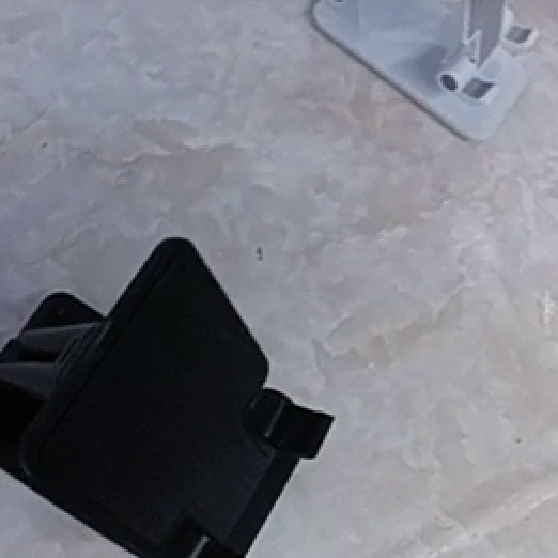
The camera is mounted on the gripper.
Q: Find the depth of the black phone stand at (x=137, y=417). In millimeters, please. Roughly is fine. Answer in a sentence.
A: Relative to the camera, the black phone stand at (x=137, y=417) sits at a depth of 179 mm.
